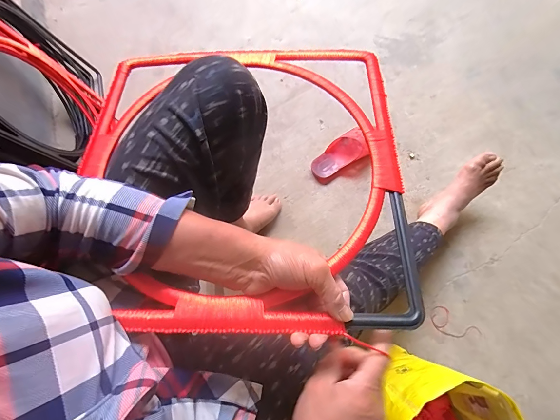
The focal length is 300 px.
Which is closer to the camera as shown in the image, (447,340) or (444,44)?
(447,340)

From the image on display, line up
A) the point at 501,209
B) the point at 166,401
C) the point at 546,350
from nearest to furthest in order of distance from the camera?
1. the point at 166,401
2. the point at 546,350
3. the point at 501,209

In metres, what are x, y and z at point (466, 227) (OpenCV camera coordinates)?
(0.494, 0.047, 0.792)

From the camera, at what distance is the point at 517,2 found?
103.0cm

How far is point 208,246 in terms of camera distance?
0.990 feet

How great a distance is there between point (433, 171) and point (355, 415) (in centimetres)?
74.8

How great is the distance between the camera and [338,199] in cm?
82.4

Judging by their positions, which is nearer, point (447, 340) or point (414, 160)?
point (447, 340)

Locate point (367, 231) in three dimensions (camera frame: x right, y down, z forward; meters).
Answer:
(0.101, 0.024, 0.345)

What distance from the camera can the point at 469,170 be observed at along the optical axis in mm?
721

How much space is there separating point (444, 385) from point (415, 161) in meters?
0.596

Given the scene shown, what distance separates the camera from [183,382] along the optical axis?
321 mm

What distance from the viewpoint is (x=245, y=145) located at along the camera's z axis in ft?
1.485

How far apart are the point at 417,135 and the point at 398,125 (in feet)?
0.205

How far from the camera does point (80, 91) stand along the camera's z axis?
860 mm

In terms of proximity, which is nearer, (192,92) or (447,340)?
(192,92)

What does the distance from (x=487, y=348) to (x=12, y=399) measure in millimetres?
865

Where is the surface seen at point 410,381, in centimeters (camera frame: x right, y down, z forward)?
(22.3, 29.3, 51.1)

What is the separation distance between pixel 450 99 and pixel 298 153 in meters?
0.505

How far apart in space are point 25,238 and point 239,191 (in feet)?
1.093

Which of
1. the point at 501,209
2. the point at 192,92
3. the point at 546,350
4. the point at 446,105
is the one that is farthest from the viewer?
the point at 446,105

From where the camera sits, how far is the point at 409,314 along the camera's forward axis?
309mm

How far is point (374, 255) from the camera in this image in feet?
1.971
